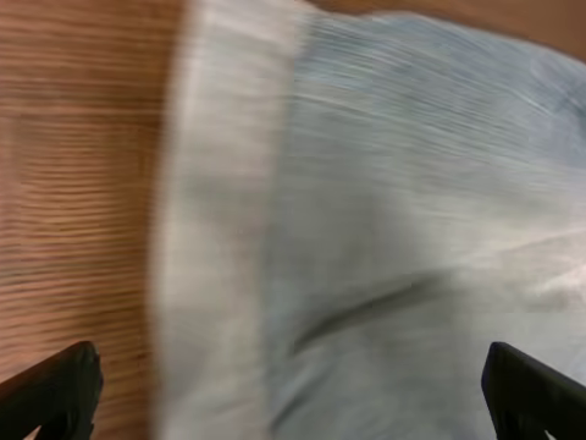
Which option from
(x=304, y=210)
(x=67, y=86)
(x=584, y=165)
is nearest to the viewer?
(x=67, y=86)

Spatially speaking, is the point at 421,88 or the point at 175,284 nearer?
the point at 175,284

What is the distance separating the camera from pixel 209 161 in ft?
0.48

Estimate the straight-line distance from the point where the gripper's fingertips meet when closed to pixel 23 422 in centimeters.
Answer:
5.4

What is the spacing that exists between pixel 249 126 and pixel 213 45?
0.03 meters

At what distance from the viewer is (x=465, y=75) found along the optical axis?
0.660 feet

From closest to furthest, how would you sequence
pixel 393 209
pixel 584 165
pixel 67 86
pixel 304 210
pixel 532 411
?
pixel 532 411, pixel 67 86, pixel 304 210, pixel 393 209, pixel 584 165

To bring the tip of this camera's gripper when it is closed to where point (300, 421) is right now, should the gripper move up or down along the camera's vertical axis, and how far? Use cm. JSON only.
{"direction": "down", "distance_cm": 5.0}

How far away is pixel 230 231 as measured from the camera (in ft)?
0.49

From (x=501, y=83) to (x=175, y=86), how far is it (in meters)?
0.17

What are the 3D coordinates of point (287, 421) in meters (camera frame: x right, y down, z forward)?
(-0.002, 0.083, 0.163)

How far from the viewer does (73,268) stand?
127 millimetres

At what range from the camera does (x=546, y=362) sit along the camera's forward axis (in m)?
0.24

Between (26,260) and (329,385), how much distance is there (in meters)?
0.12

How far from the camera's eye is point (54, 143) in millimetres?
124

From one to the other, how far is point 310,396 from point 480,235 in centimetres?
12.1

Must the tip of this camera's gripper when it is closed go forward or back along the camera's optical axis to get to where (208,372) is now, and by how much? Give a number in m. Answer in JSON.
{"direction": "forward", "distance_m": 0.052}

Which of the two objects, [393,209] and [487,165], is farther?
[487,165]

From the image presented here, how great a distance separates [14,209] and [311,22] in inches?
5.02

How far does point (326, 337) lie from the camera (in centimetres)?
17.0

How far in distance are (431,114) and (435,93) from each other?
0.01 meters

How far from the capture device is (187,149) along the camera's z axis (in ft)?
0.46

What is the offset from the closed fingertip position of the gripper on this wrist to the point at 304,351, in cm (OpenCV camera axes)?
(0.5, 2.1, 7.0)

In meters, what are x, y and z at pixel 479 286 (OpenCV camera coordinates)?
(0.099, 0.035, 0.209)

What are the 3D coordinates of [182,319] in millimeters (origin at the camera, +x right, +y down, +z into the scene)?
(-40, 36, 143)

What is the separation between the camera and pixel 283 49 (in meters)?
0.16

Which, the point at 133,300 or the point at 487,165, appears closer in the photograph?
the point at 133,300
